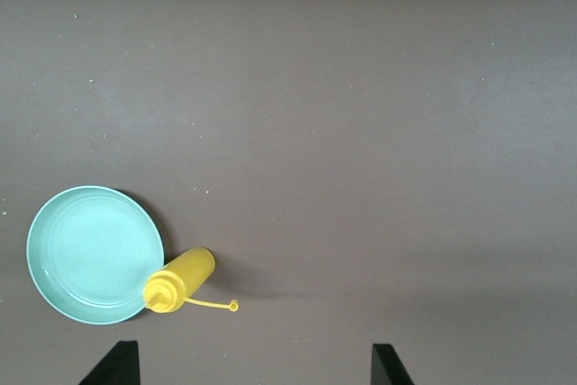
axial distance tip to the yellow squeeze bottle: 0.25m
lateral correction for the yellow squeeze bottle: left
